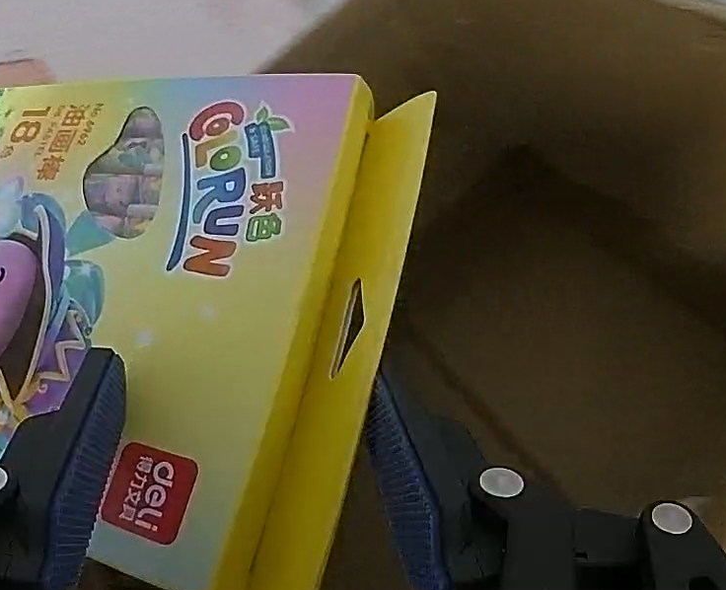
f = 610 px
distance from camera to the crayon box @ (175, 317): 121 mm
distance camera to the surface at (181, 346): 118 mm
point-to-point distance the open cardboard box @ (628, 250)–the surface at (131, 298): 261 mm
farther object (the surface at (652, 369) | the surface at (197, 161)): the surface at (652, 369)
